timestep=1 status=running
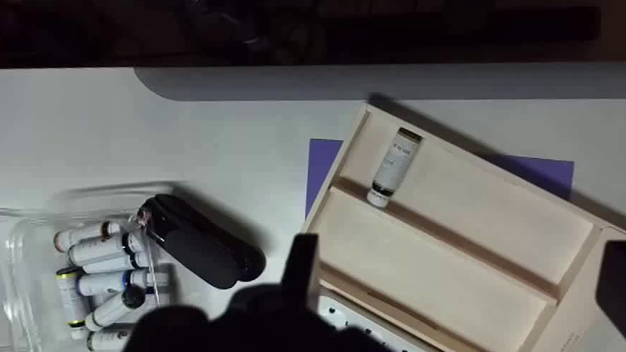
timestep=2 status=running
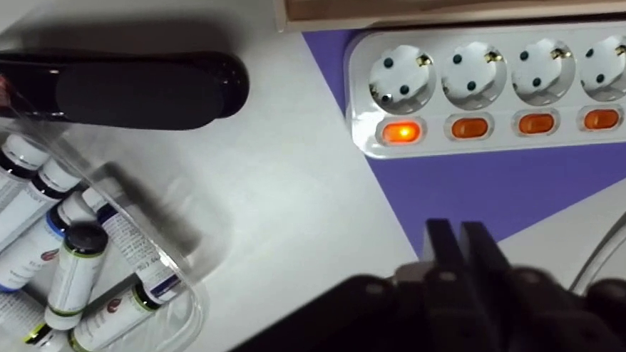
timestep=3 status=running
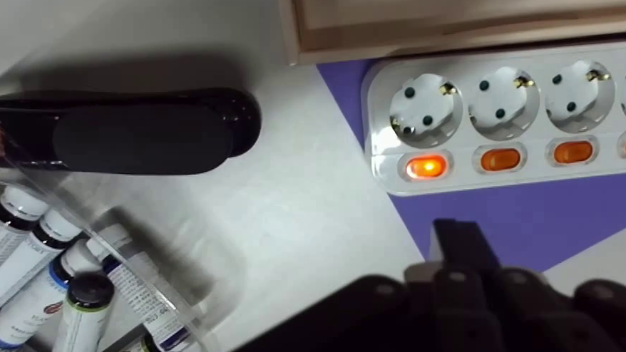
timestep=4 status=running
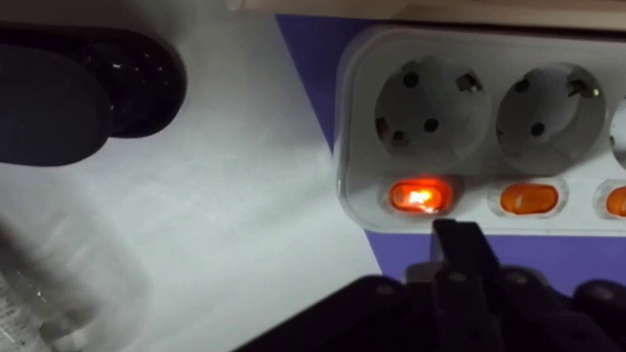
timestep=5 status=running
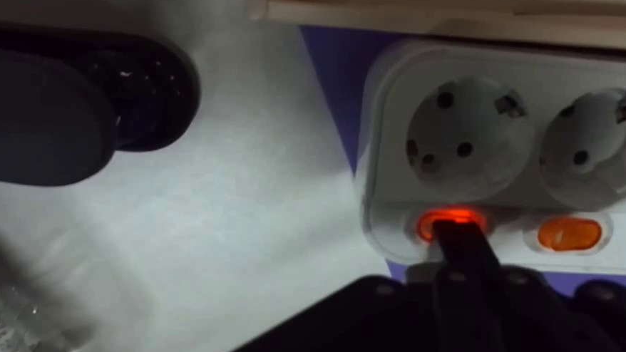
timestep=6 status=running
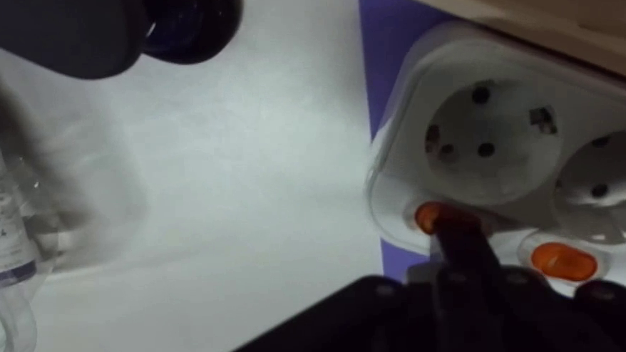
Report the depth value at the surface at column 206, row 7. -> 17.9 centimeters
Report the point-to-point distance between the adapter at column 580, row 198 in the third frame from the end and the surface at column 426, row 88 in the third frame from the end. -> 7.1 centimeters
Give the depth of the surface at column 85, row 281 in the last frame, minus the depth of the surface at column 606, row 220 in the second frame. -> -12.0 centimeters
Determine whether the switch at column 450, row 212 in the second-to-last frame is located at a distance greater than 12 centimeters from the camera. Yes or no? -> yes
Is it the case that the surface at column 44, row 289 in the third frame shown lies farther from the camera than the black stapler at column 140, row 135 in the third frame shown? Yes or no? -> yes
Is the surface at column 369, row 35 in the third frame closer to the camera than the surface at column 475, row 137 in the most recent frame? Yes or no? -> no
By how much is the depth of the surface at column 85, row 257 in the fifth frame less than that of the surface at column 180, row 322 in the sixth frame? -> 3.9 centimeters
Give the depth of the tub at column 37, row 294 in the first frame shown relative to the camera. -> 61.3 centimeters
